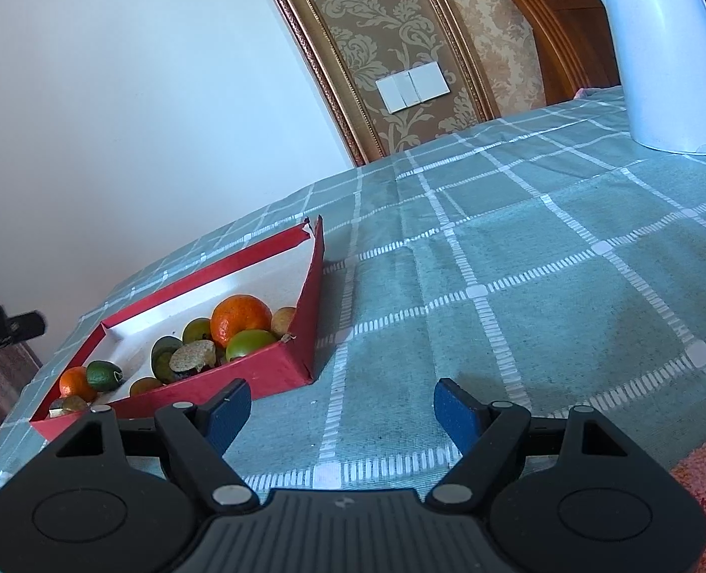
The camera's distance to pixel (531, 131) comes out to 461 mm.
Pixel (531, 131) and pixel (355, 341) sit about 429 mm from each other.
The estimated depth of pixel (598, 140) from the camera is 349 mm.
From the viewpoint of this photo, pixel (379, 252) is 323 mm away.
Of pixel (384, 450) and pixel (340, 395), nearest the camera position is pixel (384, 450).
Pixel (379, 252) and pixel (515, 249) are 121 mm apart.
Looking through the camera, pixel (515, 249) is about 242 mm away.
Pixel (598, 140) and pixel (384, 450) sit about 419 mm from each other.
